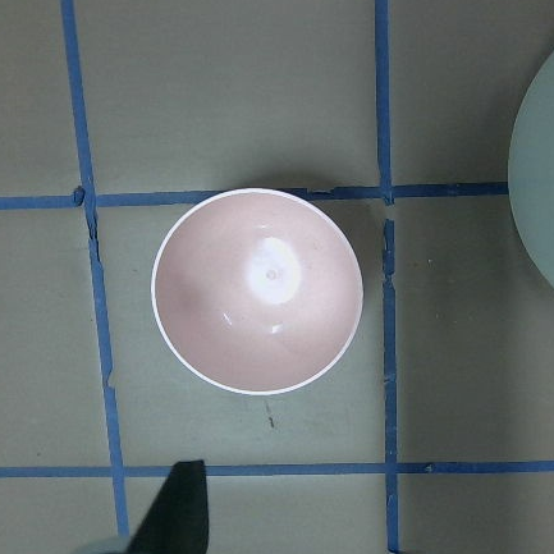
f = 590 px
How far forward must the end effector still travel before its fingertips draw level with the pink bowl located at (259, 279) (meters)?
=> Approx. 0.315 m.
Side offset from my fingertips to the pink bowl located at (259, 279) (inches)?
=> Left by 3.0 in.
